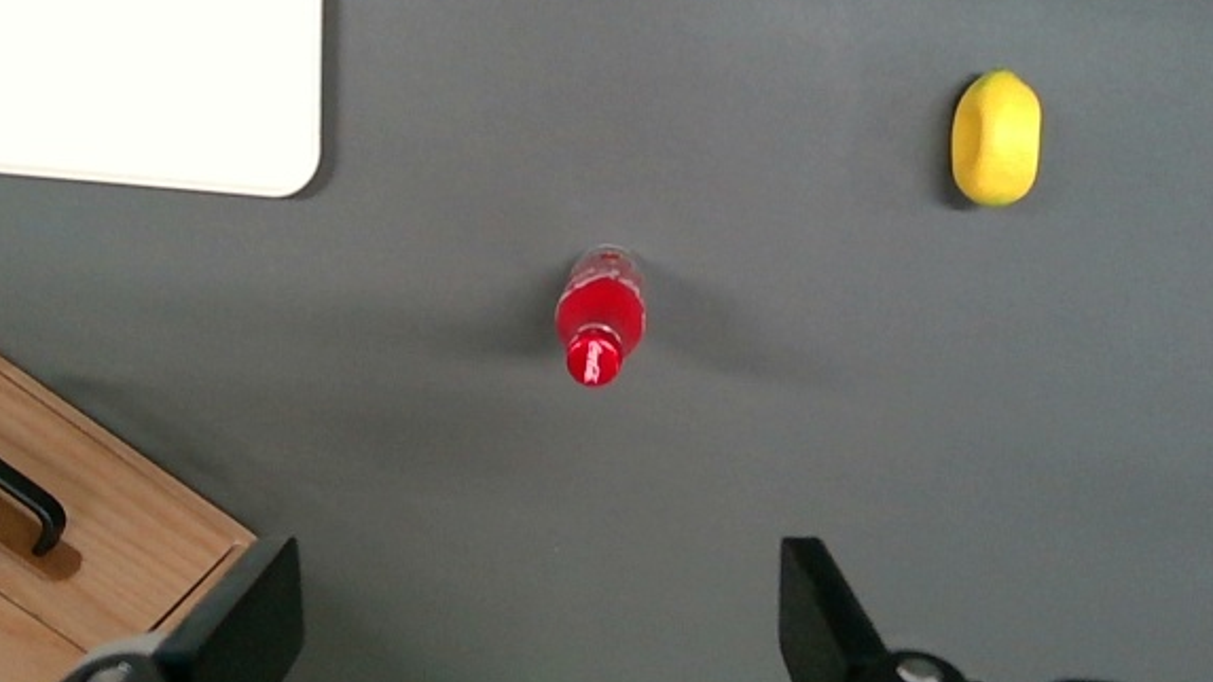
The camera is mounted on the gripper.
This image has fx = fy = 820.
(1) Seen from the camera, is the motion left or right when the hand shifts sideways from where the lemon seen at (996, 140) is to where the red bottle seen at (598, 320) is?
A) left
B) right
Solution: A
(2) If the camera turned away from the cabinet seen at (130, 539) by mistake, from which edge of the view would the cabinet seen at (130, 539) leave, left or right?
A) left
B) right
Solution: A
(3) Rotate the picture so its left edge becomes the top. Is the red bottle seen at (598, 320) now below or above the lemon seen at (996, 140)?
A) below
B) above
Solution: B
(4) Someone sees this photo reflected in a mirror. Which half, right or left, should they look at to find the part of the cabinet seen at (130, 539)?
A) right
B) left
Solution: A
